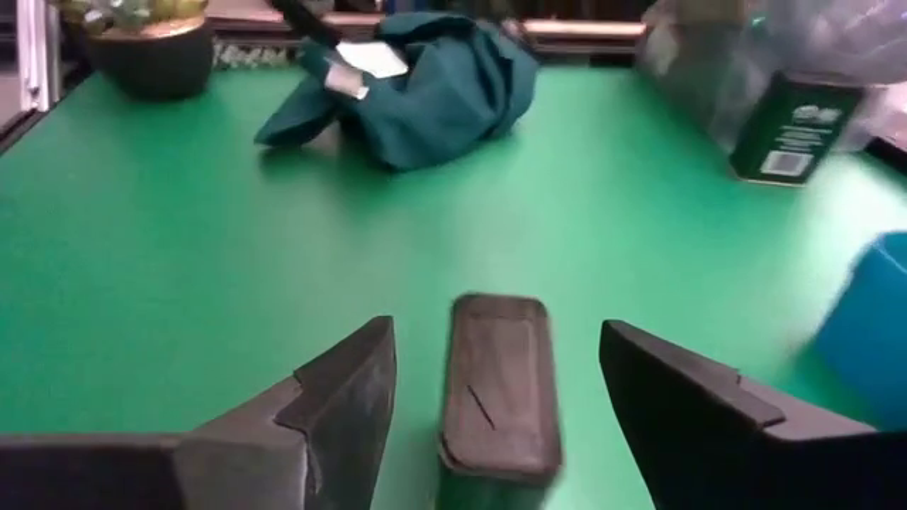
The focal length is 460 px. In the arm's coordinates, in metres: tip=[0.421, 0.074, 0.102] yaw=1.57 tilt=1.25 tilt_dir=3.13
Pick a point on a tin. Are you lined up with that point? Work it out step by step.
Tin: at (495, 383)
Going straight down, the gripper lands at: (496, 390)
Error right in the image ≈ 0.000 m
Error up in the image ≈ 0.003 m
Image right, in the arm's axes = (cos(yaw), sin(yaw)) = (cos(1.57), sin(1.57)) = (0.001, 1.000)
Image up, in the arm's axes = (-sin(yaw), cos(yaw)) = (-1.000, 0.001)
Move = error right * image right + error up * image up = 0.000 * (0.001, 1.000) + 0.003 * (-1.000, 0.001) = (-0.003, 0.000) m
New position = tip + move = (0.421, 0.074) + (-0.003, 0.000) = (0.418, 0.074) m
Length of the move = sqrt((-0.003)^2 + 0.000^2) = 0.003 m
Lined up (within 0.02 m)? 0.003 < 0.02, so yes
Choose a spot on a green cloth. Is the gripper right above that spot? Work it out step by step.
Green cloth: at (411, 71)
Going straight down, the gripper lands at: (496, 390)
Error right in the image ≈ -0.052 m
Error up in the image ≈ 0.314 m
Image right, in the arm's axes = (cos(yaw), sin(yaw)) = (cos(1.57), sin(1.57)) = (0.001, 1.000)
Image up, in the arm's axes = (-sin(yaw), cos(yaw)) = (-1.000, 0.001)
Move = error right * image right + error up * image up = -0.052 * (0.001, 1.000) + 0.314 * (-1.000, 0.001) = (-0.314, -0.052) m
New position = tip + move = (0.421, 0.074) + (-0.314, -0.052) = (0.107, 0.022) m
Length of the move = sqrt((-0.314)^2 + (-0.052)^2) = 0.318 m
Lined up (within 0.02 m)? 0.318 >= 0.02, so no
